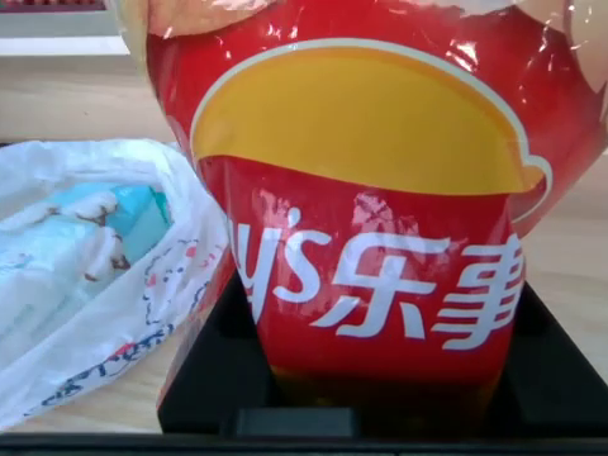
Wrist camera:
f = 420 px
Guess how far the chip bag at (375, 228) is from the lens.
Roughly 61 mm.
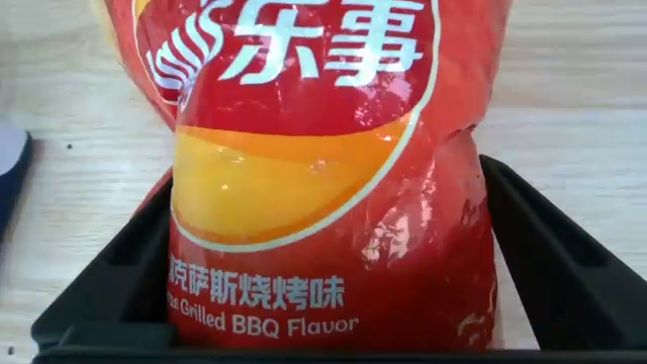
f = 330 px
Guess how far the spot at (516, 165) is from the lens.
Roughly 139 mm.
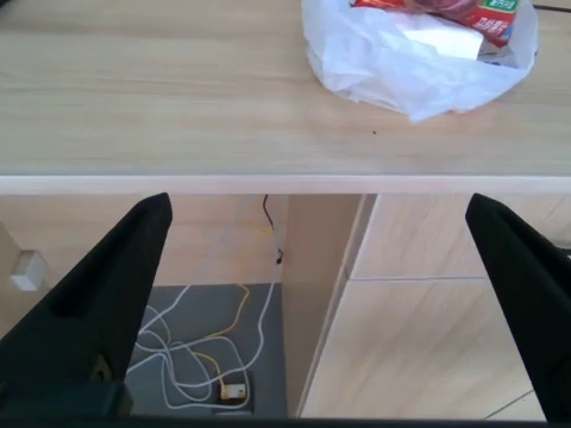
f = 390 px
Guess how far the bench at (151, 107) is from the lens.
Roughly 323 mm.
